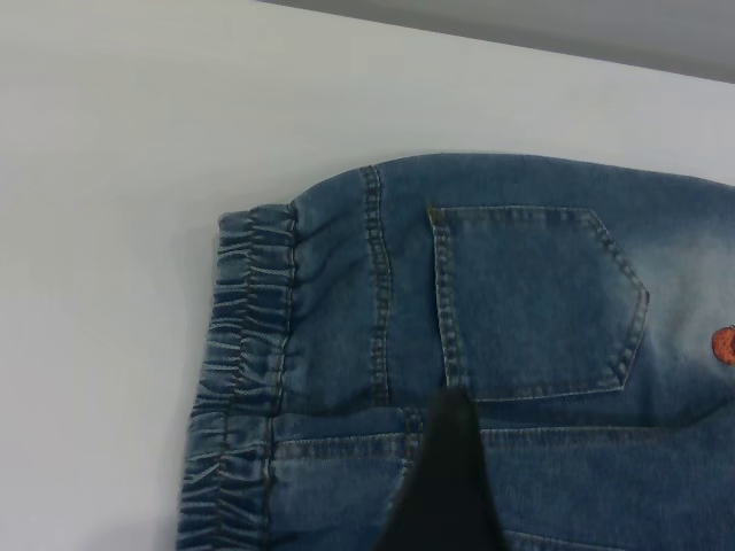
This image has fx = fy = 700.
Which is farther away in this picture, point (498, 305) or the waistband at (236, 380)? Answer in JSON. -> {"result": "point (498, 305)"}
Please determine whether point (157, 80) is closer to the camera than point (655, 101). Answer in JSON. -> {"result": true}
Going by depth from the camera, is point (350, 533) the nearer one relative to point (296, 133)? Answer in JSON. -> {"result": true}
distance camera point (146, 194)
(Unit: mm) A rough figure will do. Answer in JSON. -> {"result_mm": 402}
